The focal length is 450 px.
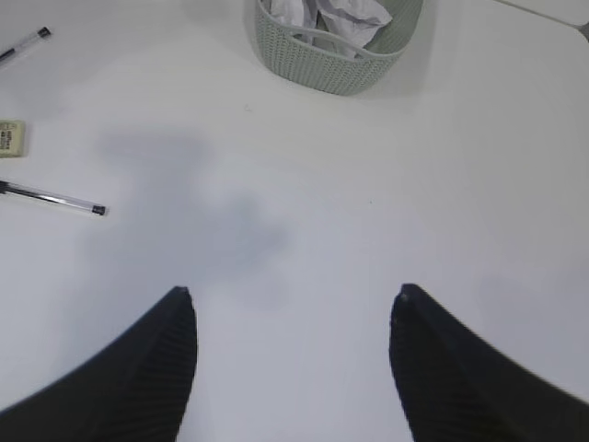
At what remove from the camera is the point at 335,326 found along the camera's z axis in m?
0.405

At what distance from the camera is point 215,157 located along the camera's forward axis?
1.440 ft

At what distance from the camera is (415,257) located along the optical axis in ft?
1.441

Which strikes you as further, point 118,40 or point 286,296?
point 118,40

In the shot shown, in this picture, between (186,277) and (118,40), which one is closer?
(186,277)

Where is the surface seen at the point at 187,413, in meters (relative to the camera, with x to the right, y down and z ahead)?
(-0.087, 0.168, 0.364)

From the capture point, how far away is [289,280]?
0.411 meters

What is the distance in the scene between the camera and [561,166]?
502 mm

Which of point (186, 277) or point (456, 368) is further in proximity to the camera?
point (186, 277)

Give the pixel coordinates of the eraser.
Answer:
(10, 138)

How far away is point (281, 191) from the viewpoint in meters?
0.439

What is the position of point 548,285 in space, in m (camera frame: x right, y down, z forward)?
(0.250, 0.081, 0.452)

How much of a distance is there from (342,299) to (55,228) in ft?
0.851

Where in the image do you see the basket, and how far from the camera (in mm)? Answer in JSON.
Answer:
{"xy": [340, 69], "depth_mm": 425}

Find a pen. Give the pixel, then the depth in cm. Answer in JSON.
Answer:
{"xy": [51, 197], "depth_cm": 39.7}

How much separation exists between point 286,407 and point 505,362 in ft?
1.087

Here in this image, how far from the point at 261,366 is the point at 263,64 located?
0.302m

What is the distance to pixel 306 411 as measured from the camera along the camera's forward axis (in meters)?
0.379

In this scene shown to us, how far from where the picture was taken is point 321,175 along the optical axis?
45.2 cm

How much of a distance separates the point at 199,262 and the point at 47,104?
20.8cm
